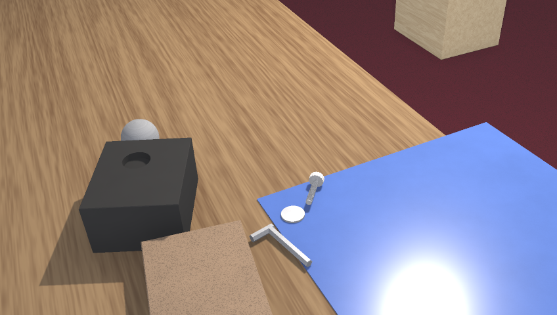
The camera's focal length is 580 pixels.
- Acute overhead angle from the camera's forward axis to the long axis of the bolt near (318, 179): 17 degrees
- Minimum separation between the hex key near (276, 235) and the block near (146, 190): 5.4cm
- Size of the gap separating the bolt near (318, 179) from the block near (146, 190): 10.6cm
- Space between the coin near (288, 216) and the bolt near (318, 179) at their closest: 0.6cm
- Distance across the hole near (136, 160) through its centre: 2.6cm
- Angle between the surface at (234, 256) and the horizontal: 0 degrees
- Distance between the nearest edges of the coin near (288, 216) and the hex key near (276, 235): 1.5cm
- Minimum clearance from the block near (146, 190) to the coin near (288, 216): 8.2cm
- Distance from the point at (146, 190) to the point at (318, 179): 16.4cm
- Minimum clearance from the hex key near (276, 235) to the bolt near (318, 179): 4.1cm
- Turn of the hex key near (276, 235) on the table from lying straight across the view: 53 degrees
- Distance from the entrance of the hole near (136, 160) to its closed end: 0.7cm
